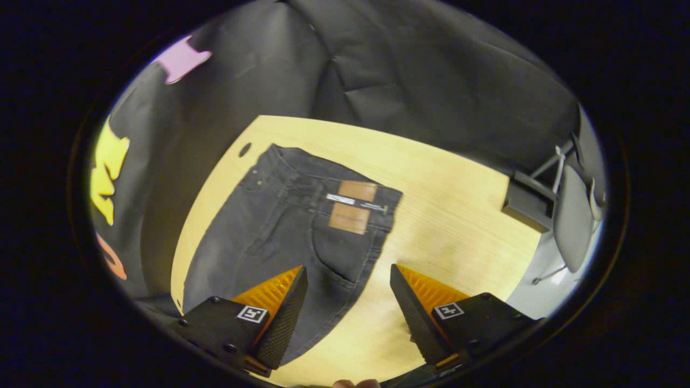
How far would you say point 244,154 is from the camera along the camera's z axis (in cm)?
38.9

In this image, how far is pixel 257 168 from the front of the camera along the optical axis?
0.956ft

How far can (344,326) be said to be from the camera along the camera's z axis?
5.10 inches

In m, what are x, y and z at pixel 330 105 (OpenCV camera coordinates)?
(-0.066, -0.457, 0.648)

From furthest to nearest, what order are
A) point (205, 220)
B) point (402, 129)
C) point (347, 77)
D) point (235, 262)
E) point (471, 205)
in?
point (402, 129), point (347, 77), point (205, 220), point (235, 262), point (471, 205)

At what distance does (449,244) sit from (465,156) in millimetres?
847

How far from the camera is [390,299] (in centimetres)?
13.0

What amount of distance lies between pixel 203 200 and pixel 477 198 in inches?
24.85

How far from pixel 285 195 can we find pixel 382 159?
136 mm

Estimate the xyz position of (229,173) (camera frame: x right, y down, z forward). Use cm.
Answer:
(-30.9, -7.6, 38.2)

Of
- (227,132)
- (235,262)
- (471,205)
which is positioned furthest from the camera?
(227,132)

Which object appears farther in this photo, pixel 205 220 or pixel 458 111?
pixel 458 111

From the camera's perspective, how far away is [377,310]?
128mm

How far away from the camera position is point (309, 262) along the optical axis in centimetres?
16.7

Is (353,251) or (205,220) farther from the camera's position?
(205,220)

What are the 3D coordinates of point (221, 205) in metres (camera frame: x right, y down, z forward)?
(-0.292, 0.019, 0.329)

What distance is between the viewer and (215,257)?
0.813 ft

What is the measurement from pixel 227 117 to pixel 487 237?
0.698 meters

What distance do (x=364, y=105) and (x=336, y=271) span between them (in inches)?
31.41

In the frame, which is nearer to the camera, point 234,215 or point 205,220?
point 234,215

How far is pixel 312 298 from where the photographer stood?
0.146m

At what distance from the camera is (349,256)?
0.511ft

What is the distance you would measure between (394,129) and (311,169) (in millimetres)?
726
